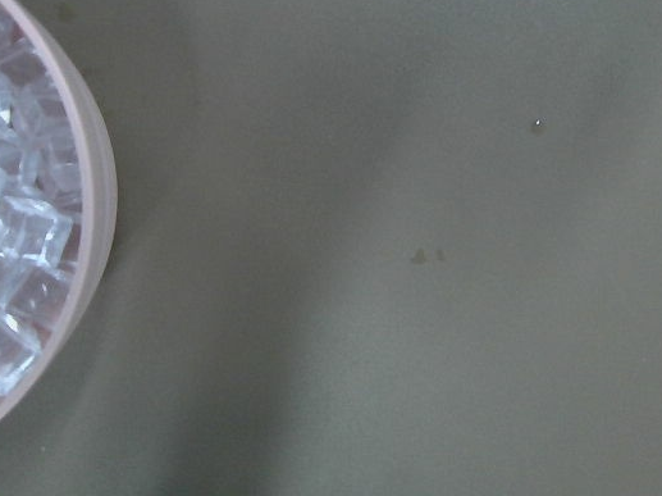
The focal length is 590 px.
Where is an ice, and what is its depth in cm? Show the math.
Pixel: (30, 230)
Edges: (19, 256), (40, 200)
Span in pixels = sqrt((40 - 19)**2 + (256 - 200)**2) = 60 px
True span ~ 2.3 cm
Distance = focal length * true span / span in pixels = 590 * 2.3 / 60 = 22.6 cm
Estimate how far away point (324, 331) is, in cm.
29.7
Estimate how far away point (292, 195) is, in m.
0.29
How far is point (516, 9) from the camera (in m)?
0.29
